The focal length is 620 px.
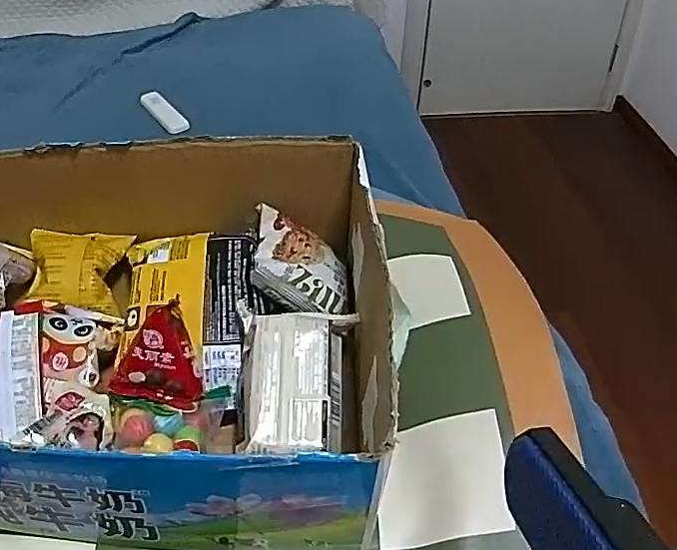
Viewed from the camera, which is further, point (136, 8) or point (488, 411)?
point (136, 8)

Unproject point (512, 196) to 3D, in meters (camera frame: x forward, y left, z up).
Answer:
(1.828, -0.537, 0.235)

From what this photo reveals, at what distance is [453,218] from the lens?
556mm

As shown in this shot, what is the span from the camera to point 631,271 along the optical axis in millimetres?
1645

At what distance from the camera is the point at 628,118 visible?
2163 millimetres

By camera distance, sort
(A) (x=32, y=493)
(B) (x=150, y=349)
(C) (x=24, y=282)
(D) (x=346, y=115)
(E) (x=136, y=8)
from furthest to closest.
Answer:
(E) (x=136, y=8) > (D) (x=346, y=115) > (C) (x=24, y=282) > (B) (x=150, y=349) > (A) (x=32, y=493)

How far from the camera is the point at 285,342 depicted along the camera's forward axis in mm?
350

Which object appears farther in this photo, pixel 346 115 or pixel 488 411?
pixel 346 115

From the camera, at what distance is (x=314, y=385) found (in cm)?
33.8

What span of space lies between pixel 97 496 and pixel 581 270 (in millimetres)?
1591

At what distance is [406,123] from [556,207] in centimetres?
79.5

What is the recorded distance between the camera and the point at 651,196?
1.893 metres

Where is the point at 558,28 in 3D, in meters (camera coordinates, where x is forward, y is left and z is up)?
(1.929, -0.789, 0.837)

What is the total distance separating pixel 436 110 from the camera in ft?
6.865

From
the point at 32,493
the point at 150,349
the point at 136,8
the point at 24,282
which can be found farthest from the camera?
the point at 136,8

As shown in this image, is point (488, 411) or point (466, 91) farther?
point (466, 91)

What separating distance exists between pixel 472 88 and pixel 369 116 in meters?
0.974

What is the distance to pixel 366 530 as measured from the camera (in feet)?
0.953

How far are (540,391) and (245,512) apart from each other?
0.197 meters

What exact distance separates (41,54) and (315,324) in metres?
1.377

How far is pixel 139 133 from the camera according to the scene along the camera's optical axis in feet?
3.868

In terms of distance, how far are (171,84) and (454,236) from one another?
3.285ft

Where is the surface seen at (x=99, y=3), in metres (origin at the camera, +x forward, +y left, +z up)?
(1.441, 0.620, 0.728)
